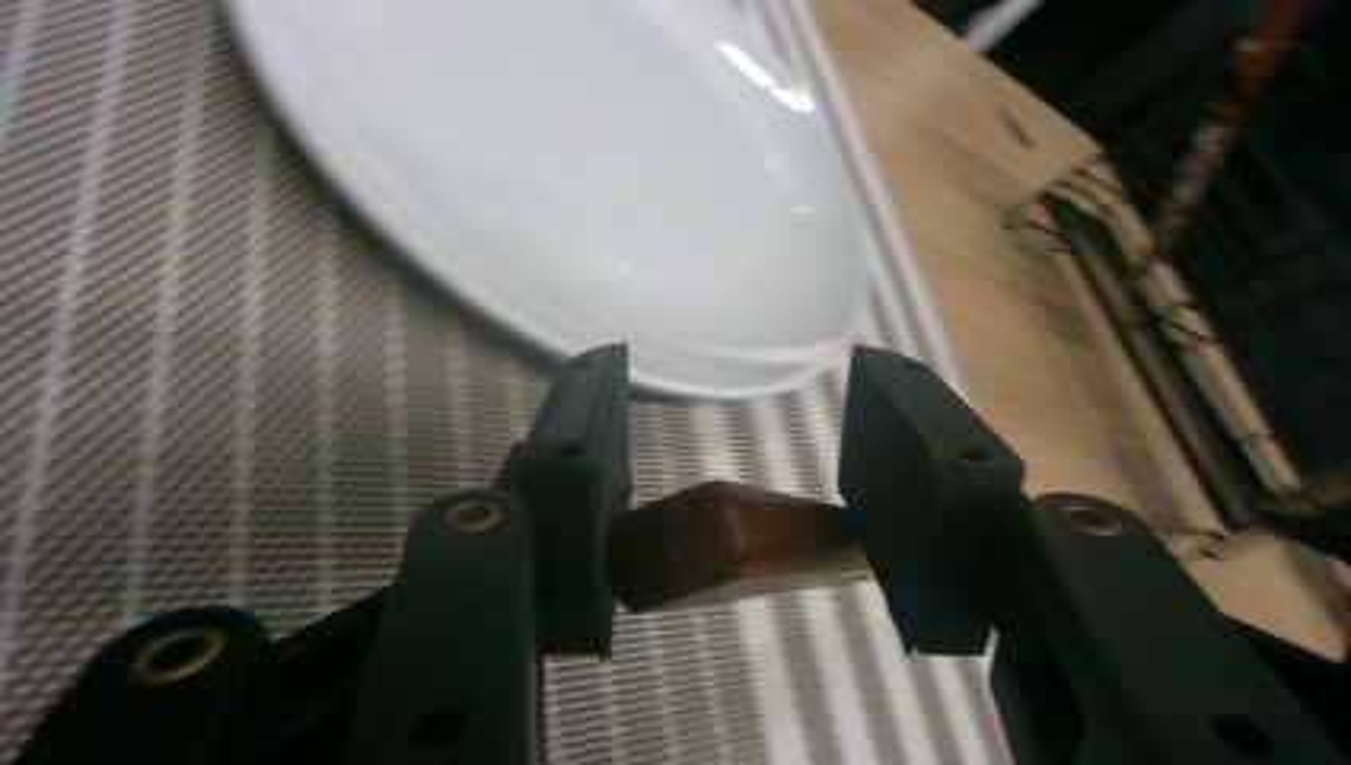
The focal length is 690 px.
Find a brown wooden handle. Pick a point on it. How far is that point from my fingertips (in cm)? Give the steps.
Where the fingertips would meet: at (734, 429), depth: about 11.4 cm
Brown wooden handle: at (718, 543), depth: about 8.0 cm
Ahead = object depth - fingertip depth = 8.0 - 11.4 = -3.4 cm
Right of the fingertips: about -0.5 cm
Down from the fingertips: about 1.1 cm
Distance = sqrt(ahead^2 + right^2 + down^2) = sqrt((-3.4)^2 + (-0.5)^2 + 1.1^2) = 3.6 cm
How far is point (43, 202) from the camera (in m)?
0.12
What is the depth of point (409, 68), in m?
0.18
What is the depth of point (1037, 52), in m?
1.44
